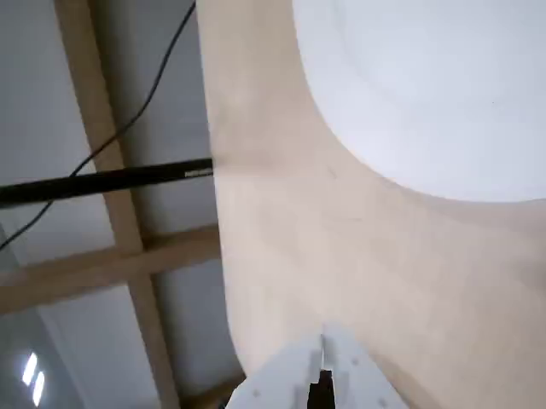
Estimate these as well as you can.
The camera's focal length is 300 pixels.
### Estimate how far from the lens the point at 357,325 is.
16.6cm

